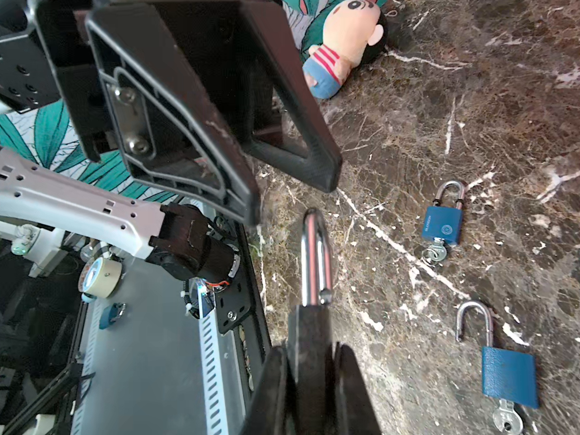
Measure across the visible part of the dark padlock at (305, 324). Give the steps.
Real span ≈ 1.1 cm
Opposite edges: (289, 325), (330, 324)
Span in the image = sqrt((330 - 289)^2 + (325 - 324)^2) = 41 px
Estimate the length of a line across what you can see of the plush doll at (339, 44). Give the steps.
Real span ≈ 8.8 cm
Opposite edges: (323, 26), (358, 65)
Span in the image = sqrt((358 - 323)^2 + (65 - 26)^2) = 52 px
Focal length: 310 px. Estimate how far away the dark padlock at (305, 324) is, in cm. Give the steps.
Distance from the camera = focal length * real span / span in the image = 310 * 1.1 / 41 = 8.3 cm
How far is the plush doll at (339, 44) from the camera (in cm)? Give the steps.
Distance from the camera = focal length * real span / span in the image = 310 * 8.8 / 52 = 52.5 cm
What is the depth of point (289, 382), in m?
0.079
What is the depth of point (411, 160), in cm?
41.5
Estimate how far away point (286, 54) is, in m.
0.120
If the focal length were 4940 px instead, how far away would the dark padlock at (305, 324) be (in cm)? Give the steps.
Distance from the camera = focal length * real span / span in the image = 4940 * 1.1 / 41 = 132.5 cm
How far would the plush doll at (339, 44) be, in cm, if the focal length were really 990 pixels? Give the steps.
Distance from the camera = focal length * real span / span in the image = 990 * 8.8 / 52 = 167.5 cm
